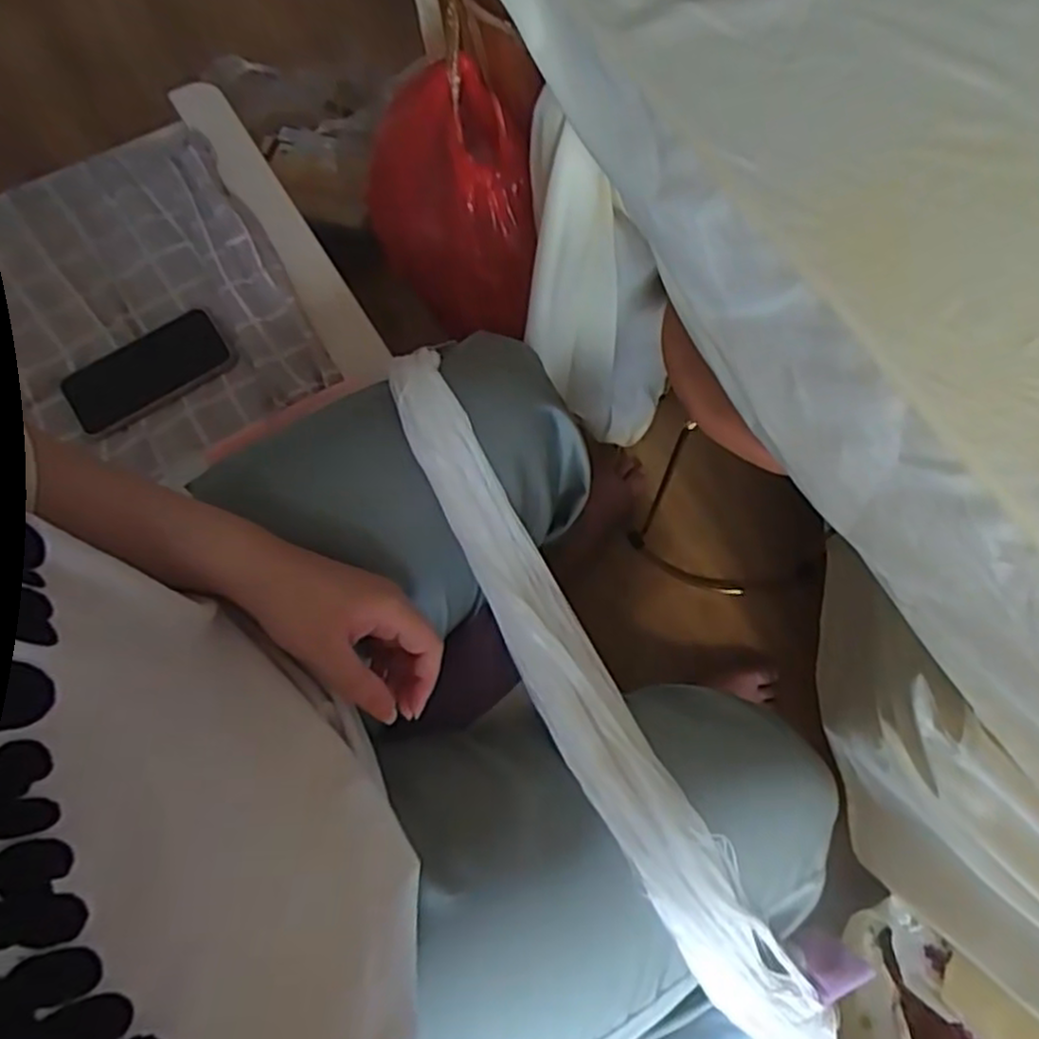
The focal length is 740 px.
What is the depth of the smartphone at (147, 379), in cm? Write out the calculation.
Edges: (72, 412), (221, 332)
Physical span across the view ~ 15.9 cm
Apparent span = sqrt((221 - 72)**2 + (412 - 332)**2) = 169 px
Depth = focal length * physical span / apparent span = 740 * 15.9 / 169 = 69.6 cm
